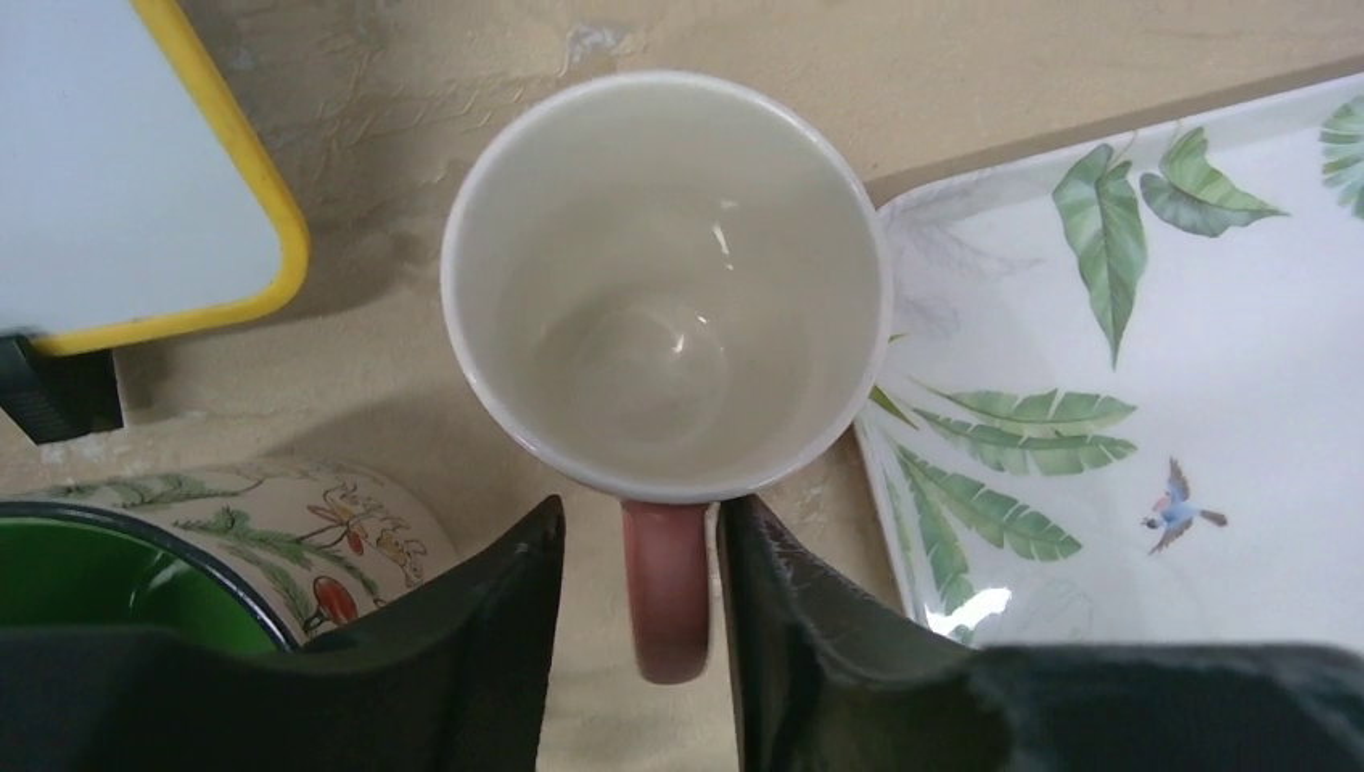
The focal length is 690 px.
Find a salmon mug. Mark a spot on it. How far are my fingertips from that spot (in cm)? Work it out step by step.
Where the fingertips would meet: pixel (656, 509), depth ≈ 14.8 cm
Salmon mug: pixel (665, 261), depth ≈ 15.8 cm
Forward = object depth − fingertip depth = 15.8 − 14.8 = 1.0 cm
Right of the fingertips ≈ 0.2 cm
Down from the fingertips ≈ -5.5 cm
Total distance = √(forward² + right² + down²) = √(1.0² + 0.2² + (-5.5)²) = 5.6 cm
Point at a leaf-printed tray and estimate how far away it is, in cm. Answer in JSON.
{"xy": [1110, 422], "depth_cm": 23.9}
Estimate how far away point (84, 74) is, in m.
0.14
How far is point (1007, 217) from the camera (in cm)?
23.9
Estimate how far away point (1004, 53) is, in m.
0.25
